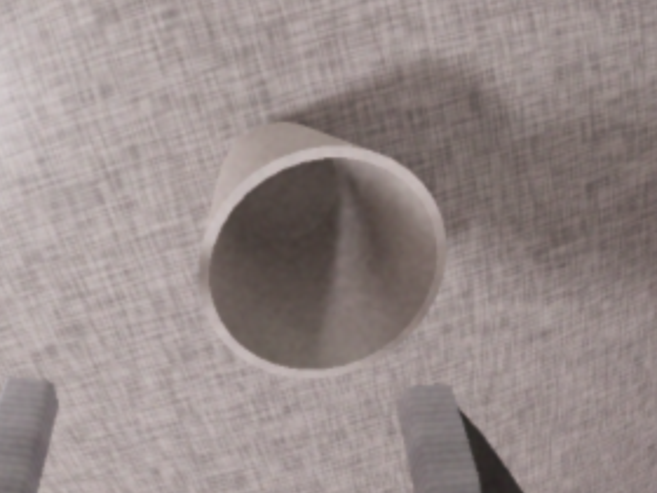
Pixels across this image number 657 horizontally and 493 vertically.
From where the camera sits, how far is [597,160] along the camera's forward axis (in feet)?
0.90

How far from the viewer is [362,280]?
21.2 centimetres

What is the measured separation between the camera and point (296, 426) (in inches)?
11.62

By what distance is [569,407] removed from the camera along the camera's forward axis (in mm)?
338

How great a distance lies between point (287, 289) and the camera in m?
0.22

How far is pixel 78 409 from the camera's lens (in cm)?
26.5

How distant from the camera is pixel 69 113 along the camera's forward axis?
0.697 ft

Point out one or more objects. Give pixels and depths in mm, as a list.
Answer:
- cup [317, 252]: 237 mm

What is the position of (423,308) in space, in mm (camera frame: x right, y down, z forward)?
(29, 19, 184)

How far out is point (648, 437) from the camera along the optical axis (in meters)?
0.38
